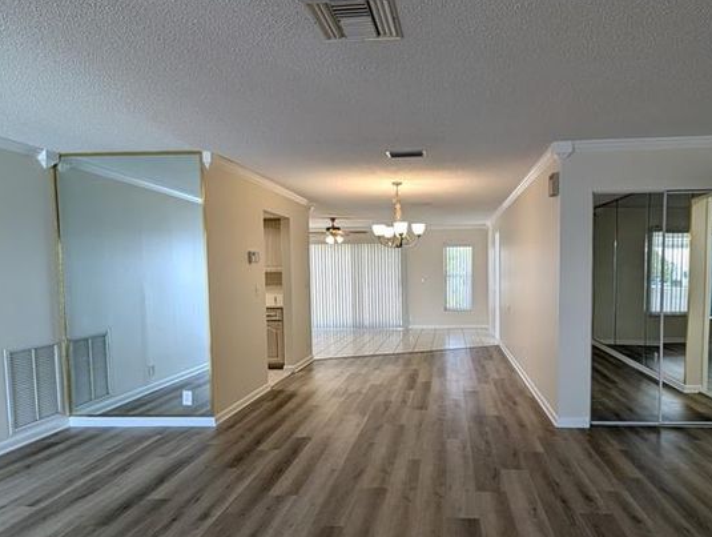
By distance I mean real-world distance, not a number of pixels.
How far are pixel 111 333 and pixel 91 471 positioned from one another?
2010mm

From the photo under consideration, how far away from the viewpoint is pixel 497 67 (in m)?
2.82

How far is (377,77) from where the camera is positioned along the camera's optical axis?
9.93 feet

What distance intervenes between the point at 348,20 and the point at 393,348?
7948mm

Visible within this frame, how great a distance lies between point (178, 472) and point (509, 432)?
294 centimetres

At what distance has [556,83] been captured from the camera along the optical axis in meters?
3.03

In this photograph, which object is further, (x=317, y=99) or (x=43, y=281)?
(x=43, y=281)

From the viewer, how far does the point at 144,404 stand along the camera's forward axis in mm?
5816

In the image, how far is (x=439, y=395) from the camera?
6.05 meters

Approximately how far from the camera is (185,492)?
11.8ft

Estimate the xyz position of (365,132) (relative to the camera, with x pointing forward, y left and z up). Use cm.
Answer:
(421, -13, 113)

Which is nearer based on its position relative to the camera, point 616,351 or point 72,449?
point 72,449

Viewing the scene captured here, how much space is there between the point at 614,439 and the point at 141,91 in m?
4.72

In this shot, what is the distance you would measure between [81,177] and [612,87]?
5.17 metres

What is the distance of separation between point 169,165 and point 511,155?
142 inches

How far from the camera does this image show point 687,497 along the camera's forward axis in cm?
289

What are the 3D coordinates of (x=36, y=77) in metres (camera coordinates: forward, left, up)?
(3.40, 1.92, 1.15)

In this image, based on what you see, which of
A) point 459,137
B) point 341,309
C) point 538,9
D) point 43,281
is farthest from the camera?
point 341,309

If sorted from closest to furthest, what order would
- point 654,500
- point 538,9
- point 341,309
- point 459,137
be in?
1. point 538,9
2. point 654,500
3. point 459,137
4. point 341,309

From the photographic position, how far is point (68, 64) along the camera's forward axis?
3145mm

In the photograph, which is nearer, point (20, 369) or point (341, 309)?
point (20, 369)

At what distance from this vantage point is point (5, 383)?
4768 millimetres

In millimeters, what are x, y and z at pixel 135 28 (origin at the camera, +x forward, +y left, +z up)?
(2604, 1026, 1140)
